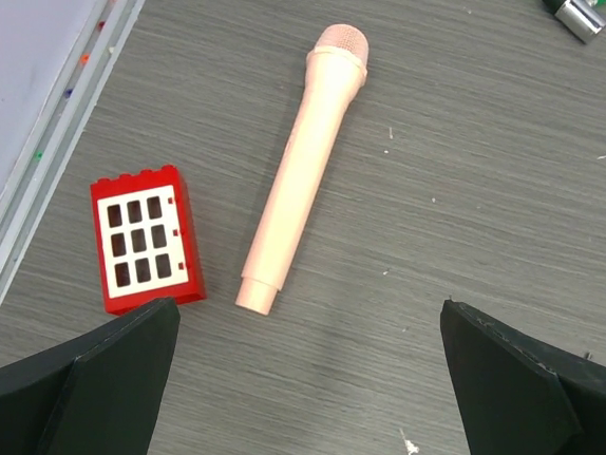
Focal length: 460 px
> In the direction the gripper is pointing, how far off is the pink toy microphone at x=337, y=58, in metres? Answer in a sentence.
Along where the gripper points, the separation between its tips and the pink toy microphone at x=337, y=58 is 0.252 metres.
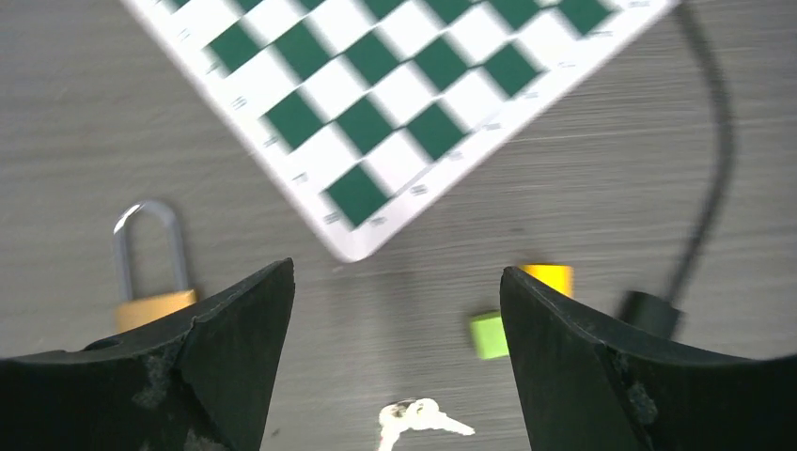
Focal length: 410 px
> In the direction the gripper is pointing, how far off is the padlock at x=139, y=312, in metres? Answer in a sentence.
Along where the gripper points, the separation between its tips and the padlock at x=139, y=312 is 0.047 metres.
